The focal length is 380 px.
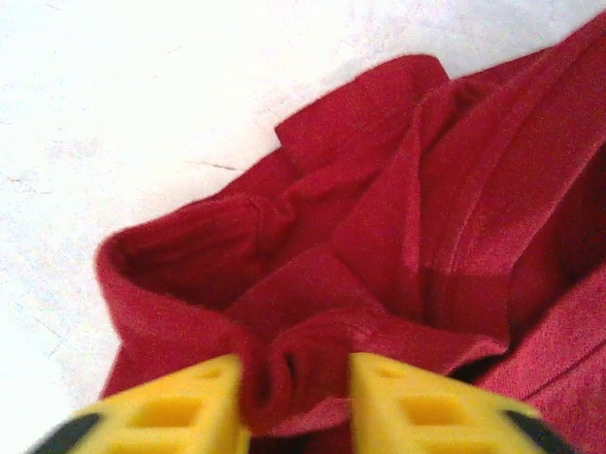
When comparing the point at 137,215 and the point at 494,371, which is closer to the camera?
the point at 494,371

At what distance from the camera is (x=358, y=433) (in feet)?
0.27

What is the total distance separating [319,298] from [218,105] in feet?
0.33

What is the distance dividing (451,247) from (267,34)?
0.399 ft

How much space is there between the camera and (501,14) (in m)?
0.17

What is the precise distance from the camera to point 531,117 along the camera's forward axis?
0.11 metres

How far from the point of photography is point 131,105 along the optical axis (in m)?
0.17

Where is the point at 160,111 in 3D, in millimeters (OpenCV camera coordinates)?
(-62, -51, 165)

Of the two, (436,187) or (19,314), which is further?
(19,314)

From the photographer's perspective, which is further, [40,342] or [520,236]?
[40,342]

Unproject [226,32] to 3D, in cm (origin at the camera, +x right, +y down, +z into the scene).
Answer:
(-3.4, -8.6, 16.7)

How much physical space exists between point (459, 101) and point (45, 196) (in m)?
0.17

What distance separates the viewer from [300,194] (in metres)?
0.14

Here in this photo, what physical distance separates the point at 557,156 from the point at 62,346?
193 mm

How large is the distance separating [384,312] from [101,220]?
4.88 inches

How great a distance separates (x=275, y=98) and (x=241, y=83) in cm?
1.6

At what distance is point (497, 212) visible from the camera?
111 mm

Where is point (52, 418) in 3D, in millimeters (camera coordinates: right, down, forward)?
(-104, 79, 154)

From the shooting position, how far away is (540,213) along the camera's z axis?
107 mm

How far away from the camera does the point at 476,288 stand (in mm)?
114

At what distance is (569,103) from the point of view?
10.9 cm
